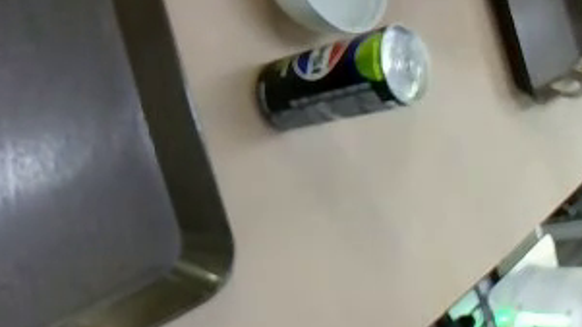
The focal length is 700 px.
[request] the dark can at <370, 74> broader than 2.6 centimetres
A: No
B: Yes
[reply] B
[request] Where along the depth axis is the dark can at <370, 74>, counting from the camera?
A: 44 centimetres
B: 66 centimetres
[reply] A
